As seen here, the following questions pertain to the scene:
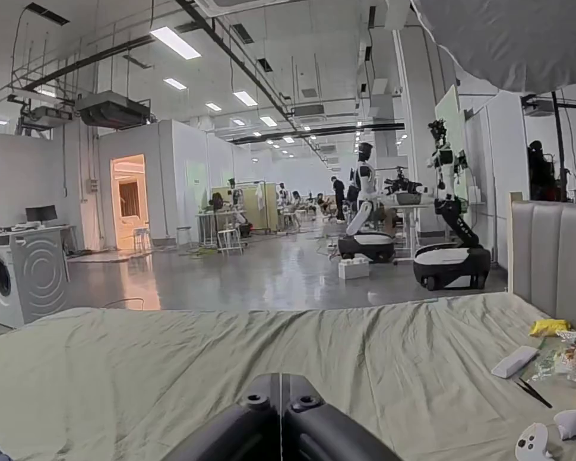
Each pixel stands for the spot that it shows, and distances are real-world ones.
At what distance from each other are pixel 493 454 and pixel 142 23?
8035mm

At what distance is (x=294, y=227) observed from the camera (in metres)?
7.824

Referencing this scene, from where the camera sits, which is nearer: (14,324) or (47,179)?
(14,324)

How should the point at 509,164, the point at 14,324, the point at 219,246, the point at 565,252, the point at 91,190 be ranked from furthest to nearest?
the point at 91,190, the point at 219,246, the point at 509,164, the point at 14,324, the point at 565,252

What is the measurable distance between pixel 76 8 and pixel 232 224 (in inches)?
225.21

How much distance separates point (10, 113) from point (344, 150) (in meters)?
8.293

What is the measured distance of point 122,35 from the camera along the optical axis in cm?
613.4

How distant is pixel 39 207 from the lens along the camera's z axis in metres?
6.363

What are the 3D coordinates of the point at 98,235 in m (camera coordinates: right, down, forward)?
(-4.641, 0.116, 7.443)

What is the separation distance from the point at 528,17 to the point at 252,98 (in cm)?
759.9

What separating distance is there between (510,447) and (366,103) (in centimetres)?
832.0

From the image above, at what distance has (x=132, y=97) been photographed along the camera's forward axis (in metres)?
7.354

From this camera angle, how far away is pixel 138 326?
1.138m

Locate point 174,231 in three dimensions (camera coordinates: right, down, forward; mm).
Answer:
(-2572, 18, 7388)

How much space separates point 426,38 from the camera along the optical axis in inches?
220.95

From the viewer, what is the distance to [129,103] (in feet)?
22.340

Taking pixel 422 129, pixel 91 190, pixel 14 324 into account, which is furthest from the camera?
pixel 91 190

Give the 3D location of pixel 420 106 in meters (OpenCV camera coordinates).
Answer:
(2.484, -2.323, 5.729)

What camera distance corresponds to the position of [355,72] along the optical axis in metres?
8.343

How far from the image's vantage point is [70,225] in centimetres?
688.6

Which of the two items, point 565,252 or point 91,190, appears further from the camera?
point 91,190

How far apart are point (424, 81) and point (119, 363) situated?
21.639ft

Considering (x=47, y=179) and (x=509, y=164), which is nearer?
(x=509, y=164)
